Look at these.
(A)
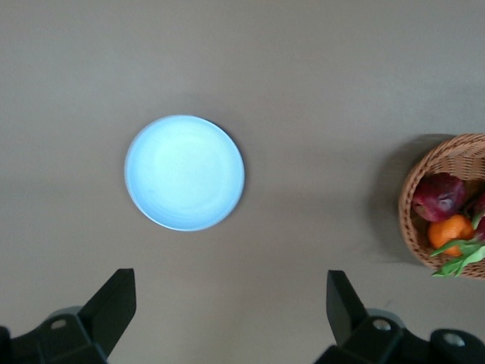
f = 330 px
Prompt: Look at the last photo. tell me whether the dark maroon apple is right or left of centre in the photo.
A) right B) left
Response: A

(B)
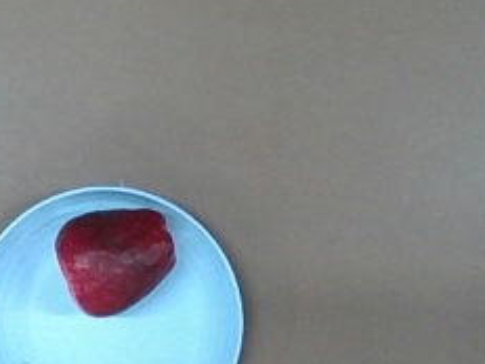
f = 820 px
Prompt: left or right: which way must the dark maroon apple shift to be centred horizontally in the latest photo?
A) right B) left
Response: A

